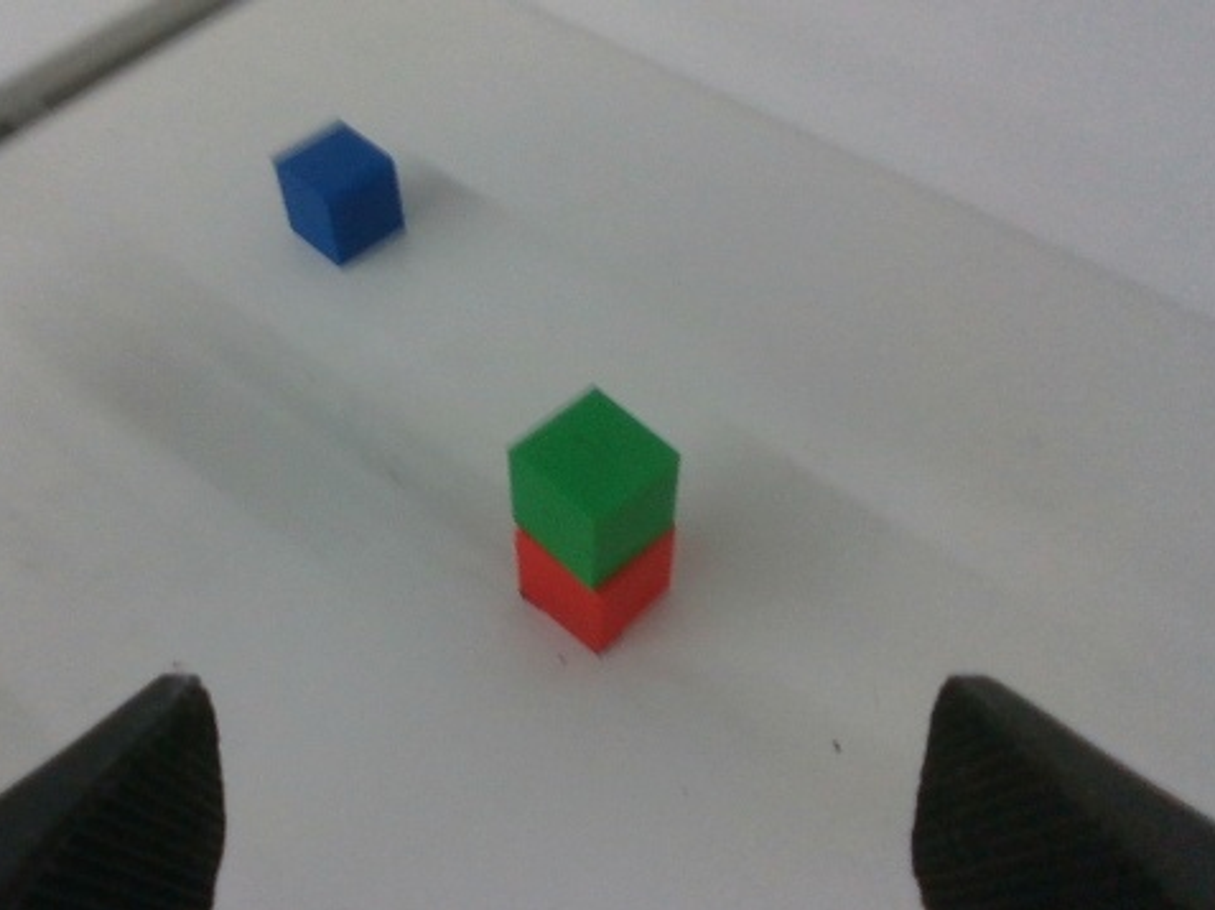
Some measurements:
Question: Do you know how wide the blue cube near 340,187 is (cm)? Just the number.
Answer: 6.9

Question: Which is at a greater distance from the camera, the blue cube near 340,187 or the green cube near 589,467?
Answer: blue cube

Question: What is the direct line distance between the green cube near 589,467 and the blue cube near 340,187 (cm)? Just the number.
Answer: 26.4

